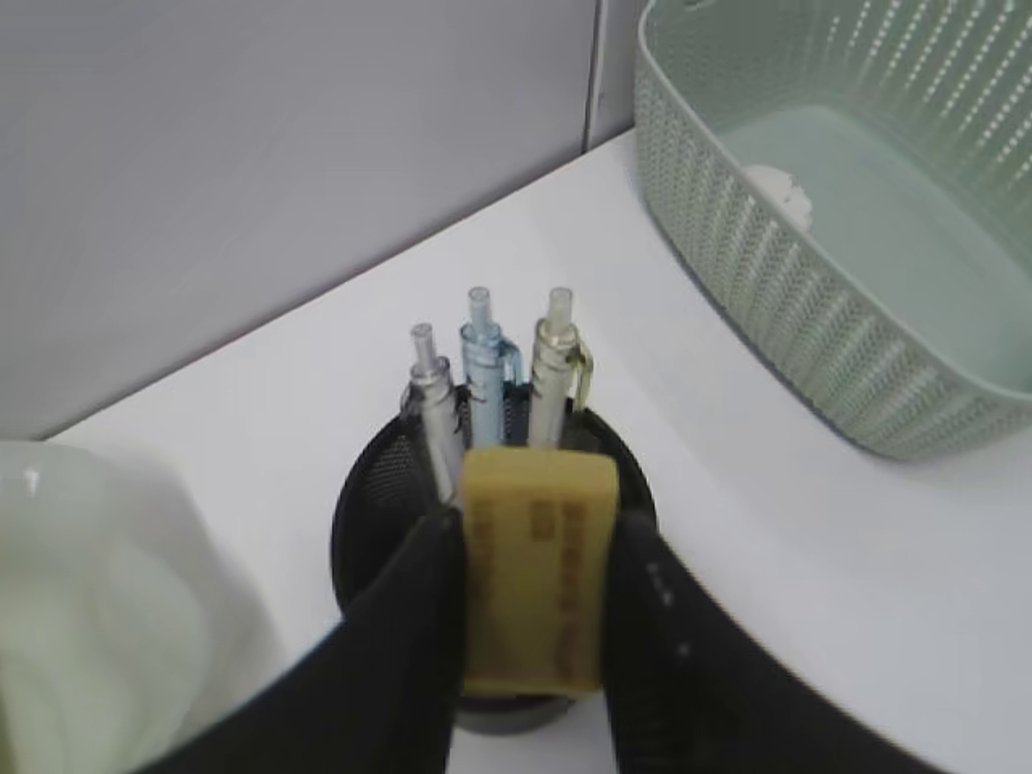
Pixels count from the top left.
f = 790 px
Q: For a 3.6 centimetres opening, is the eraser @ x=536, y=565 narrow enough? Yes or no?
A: Yes
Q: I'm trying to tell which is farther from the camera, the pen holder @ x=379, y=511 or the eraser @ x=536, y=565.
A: Looking at the pen holder @ x=379, y=511 and the eraser @ x=536, y=565, the one further back is the pen holder.
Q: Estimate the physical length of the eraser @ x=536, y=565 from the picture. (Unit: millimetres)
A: Measured along its longest side, the eraser @ x=536, y=565 is about 35 millimetres.
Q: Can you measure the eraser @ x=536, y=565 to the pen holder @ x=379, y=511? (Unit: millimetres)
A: The eraser @ x=536, y=565 and the pen holder @ x=379, y=511 sit about 115 millimetres from each other.
